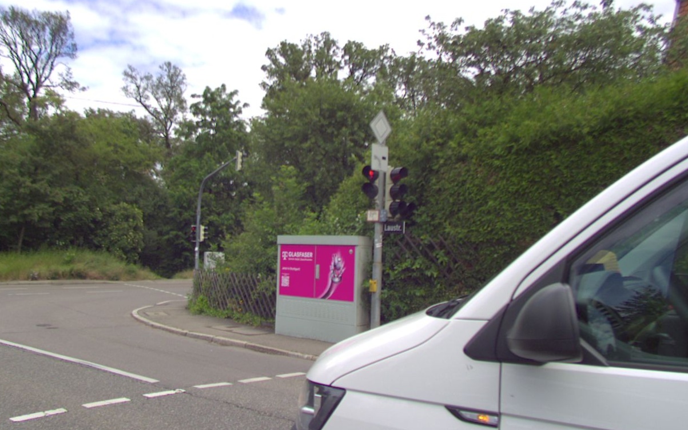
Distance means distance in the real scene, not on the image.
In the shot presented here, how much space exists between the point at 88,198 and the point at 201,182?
328 inches

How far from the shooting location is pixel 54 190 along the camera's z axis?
99.1ft

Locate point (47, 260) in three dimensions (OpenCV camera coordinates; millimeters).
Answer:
(-16258, 2340, 28652)

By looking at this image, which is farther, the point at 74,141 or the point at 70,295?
the point at 74,141

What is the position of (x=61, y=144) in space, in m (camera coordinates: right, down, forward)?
(-16.02, -3.87, 30.04)

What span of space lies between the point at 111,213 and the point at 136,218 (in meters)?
1.53

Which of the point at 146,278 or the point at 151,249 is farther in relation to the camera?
the point at 151,249

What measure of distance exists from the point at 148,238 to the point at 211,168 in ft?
20.1

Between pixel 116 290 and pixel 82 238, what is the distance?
9756mm

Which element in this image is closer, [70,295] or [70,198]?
[70,295]

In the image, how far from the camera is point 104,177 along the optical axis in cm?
3522

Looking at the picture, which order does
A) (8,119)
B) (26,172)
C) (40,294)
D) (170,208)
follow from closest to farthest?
(40,294) → (26,172) → (170,208) → (8,119)

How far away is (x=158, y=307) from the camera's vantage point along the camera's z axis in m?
16.6

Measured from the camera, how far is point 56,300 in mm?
18527

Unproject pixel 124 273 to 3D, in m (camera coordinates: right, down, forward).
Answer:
(-12.12, 3.06, 29.34)

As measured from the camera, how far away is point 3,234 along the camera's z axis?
2942cm

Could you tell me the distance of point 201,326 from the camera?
12.0 m

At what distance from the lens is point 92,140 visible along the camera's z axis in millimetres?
31821

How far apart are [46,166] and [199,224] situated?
9.06 metres

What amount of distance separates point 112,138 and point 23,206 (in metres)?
8.32

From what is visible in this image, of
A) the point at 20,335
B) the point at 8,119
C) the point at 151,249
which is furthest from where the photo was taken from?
the point at 8,119

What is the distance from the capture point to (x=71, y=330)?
11217mm

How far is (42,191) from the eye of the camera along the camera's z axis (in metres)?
29.0
